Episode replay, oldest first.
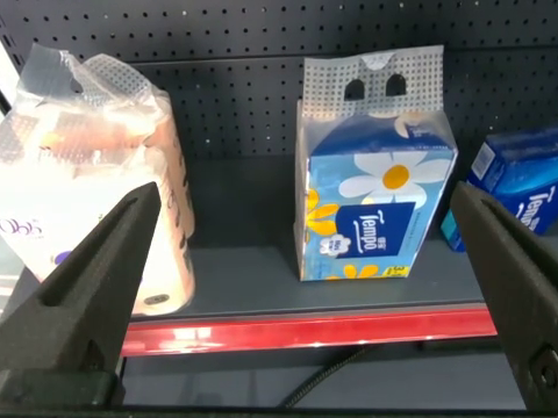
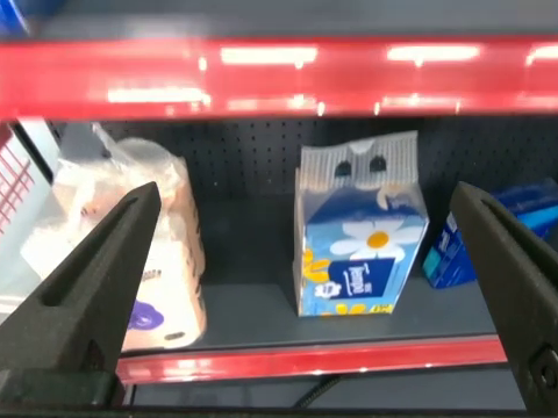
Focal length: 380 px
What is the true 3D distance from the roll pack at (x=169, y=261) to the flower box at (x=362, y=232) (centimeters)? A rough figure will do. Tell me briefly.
About 21 centimetres.
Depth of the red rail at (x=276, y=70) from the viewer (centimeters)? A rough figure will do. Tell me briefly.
About 21 centimetres.
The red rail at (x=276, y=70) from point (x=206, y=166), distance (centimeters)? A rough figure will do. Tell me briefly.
About 46 centimetres.
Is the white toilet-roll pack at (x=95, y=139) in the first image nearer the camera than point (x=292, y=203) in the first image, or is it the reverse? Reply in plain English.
Should be the white toilet-roll pack at (x=95, y=139) in the first image.
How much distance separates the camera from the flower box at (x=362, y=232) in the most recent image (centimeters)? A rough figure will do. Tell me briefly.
Around 41 centimetres.
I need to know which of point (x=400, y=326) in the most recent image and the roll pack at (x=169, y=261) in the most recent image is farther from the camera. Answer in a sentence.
Point (x=400, y=326) in the most recent image is further away.
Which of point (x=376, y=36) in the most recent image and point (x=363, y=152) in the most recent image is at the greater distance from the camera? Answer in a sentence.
Point (x=363, y=152) in the most recent image is further.
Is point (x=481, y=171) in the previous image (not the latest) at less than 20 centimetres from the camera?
No.
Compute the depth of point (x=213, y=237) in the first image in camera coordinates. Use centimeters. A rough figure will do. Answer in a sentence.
Point (x=213, y=237) in the first image sits about 52 centimetres away.
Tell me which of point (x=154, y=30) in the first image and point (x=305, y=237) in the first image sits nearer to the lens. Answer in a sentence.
Point (x=305, y=237) in the first image is nearer.
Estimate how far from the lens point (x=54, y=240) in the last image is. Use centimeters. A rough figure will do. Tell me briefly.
40 centimetres from the camera.
